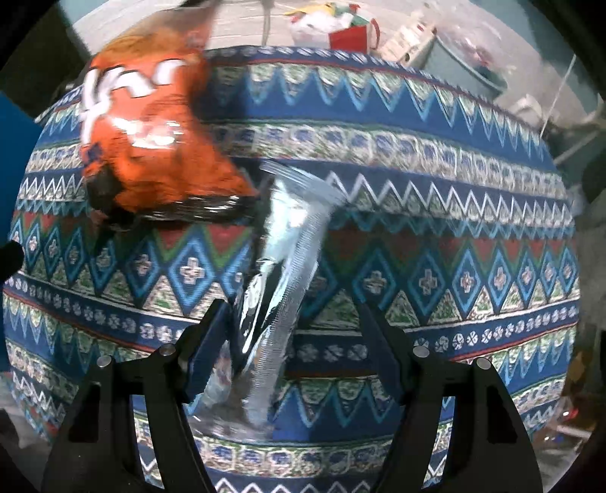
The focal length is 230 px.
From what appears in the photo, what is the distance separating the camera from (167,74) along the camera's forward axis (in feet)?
0.24

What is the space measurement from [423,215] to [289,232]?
0.303 ft

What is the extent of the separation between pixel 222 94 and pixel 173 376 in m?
0.17

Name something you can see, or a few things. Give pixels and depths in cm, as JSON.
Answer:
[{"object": "silver packet", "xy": [292, 258], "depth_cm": 10.3}, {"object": "orange snack bag", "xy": [152, 133], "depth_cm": 7.3}, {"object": "patterned table", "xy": [455, 247], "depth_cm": 13.1}]

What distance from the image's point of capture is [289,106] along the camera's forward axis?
5.42 inches

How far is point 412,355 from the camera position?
68 mm

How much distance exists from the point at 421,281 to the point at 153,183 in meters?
0.15

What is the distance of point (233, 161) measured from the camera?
0.451 feet

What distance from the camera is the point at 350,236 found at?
0.13 m

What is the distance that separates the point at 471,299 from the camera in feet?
0.41

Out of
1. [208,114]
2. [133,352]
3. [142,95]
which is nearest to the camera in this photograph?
[142,95]

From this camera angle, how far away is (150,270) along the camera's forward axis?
0.418 ft

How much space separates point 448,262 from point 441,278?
1.2 cm

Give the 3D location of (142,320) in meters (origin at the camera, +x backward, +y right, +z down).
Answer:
(-0.121, -0.096, 0.048)

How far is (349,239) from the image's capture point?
134 mm

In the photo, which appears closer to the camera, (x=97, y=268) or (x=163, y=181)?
(x=163, y=181)

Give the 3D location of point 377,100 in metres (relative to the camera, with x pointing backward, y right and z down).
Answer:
(-0.134, 0.059, -0.102)

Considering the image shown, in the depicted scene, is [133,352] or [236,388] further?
[133,352]
